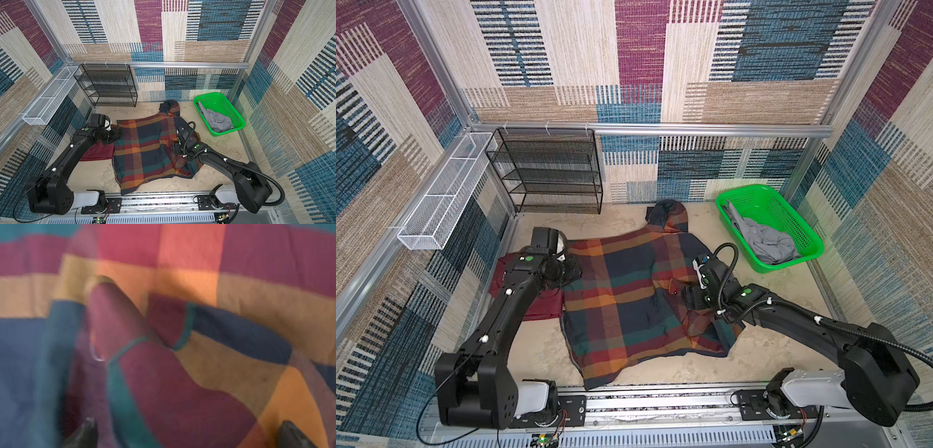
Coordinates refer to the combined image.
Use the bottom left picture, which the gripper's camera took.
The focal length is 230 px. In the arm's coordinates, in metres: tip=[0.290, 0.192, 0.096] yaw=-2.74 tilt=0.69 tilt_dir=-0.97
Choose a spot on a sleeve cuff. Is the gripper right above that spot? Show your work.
Sleeve cuff: pixel (120, 326)
Spot straight below the gripper: (185, 438)
Offset right in the image: about -0.029 m
Offset up in the image: about 0.044 m
Image right, in the arm's axes = (cos(yaw), sin(yaw)) = (cos(-2.74), sin(-2.74)) = (-0.920, -0.391)
Image up, in the arm's axes = (-sin(yaw), cos(yaw)) = (0.391, -0.920)
Move = offset right * image right + offset up * image up = -0.029 * (-0.920, -0.391) + 0.044 * (0.391, -0.920) = (0.044, -0.029) m
Goal = tip + move = (0.290, 0.192) + (0.044, -0.029) = (0.334, 0.163) m
Distance to move = sqrt(0.044^2 + (-0.029)^2) = 0.053 m
Lined up (within 0.02 m)? 0.053 >= 0.02, so no
